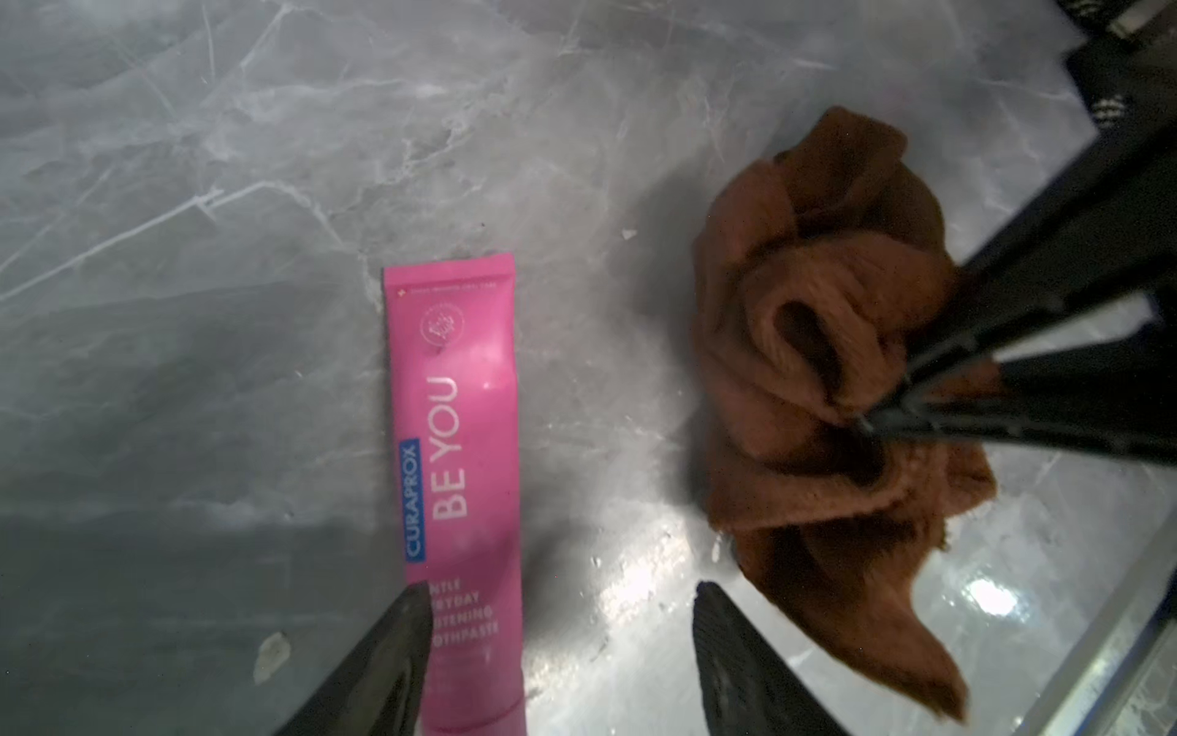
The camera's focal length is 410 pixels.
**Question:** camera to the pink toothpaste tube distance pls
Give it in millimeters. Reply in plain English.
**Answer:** Estimated at 124 millimetres.

